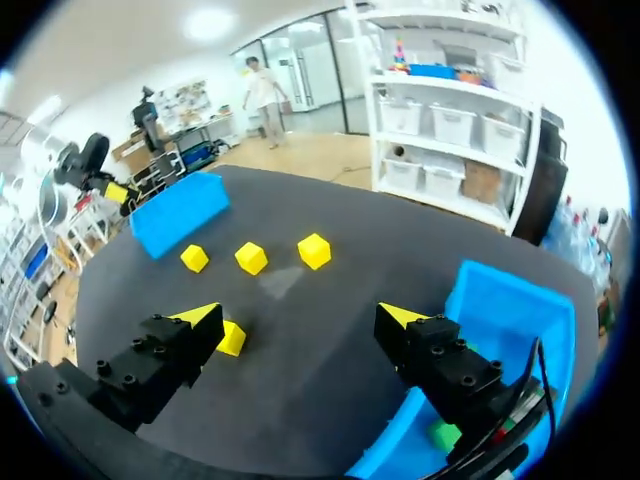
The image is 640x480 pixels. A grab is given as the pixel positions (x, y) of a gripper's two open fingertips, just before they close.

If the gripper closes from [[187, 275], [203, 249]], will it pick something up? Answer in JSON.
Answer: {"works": true}

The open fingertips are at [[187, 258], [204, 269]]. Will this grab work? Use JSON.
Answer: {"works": true}

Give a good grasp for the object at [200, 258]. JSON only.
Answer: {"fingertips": [[180, 261], [203, 274]]}

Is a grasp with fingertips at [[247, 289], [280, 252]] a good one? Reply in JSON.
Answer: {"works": false, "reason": "slips"}

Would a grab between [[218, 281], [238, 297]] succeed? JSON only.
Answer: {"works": false, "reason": "misses"}

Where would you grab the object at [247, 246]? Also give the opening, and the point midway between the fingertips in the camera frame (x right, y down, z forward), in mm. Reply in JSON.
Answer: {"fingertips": [[234, 278], [270, 247]], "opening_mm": 72, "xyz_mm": [-77, 42, 295]}

